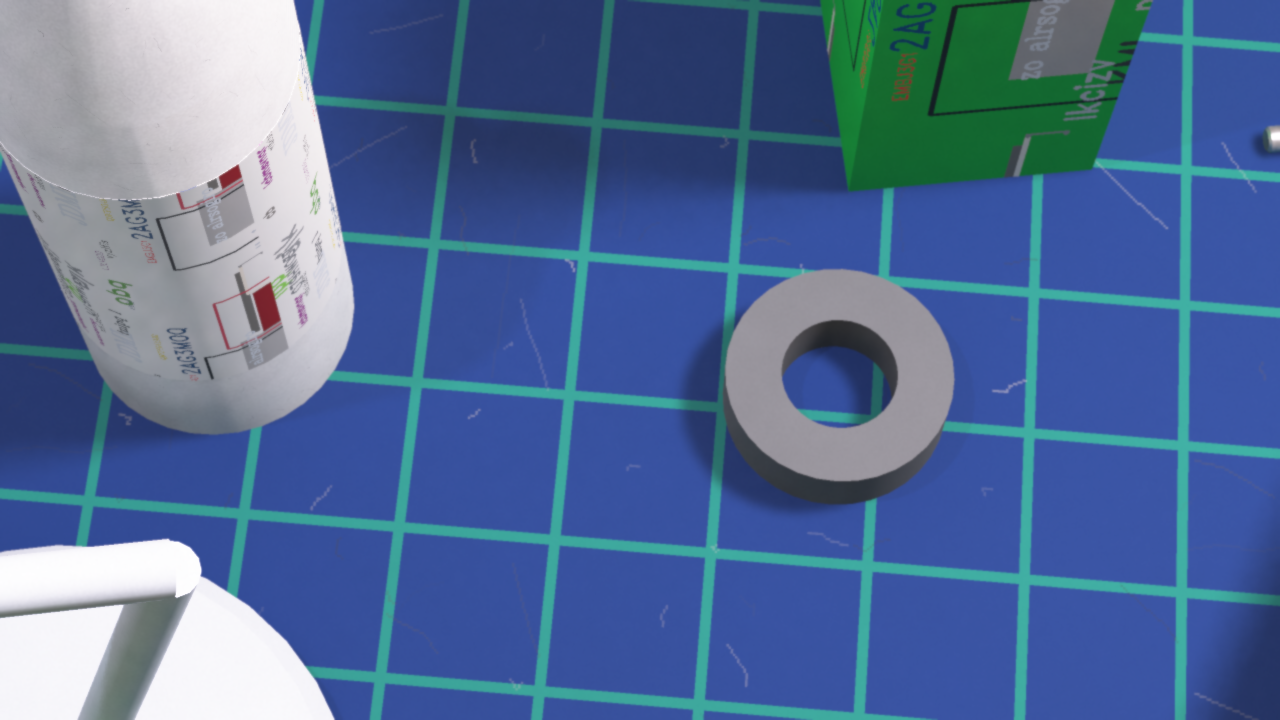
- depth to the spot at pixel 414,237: 80.2 cm.
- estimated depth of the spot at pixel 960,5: 71.3 cm.
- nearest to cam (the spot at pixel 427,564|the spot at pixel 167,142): The spot at pixel 167,142.
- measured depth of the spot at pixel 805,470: 75.6 cm.
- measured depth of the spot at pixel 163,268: 67.5 cm.
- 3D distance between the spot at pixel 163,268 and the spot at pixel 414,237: 13.7 cm.
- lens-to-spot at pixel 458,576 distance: 76.3 cm.
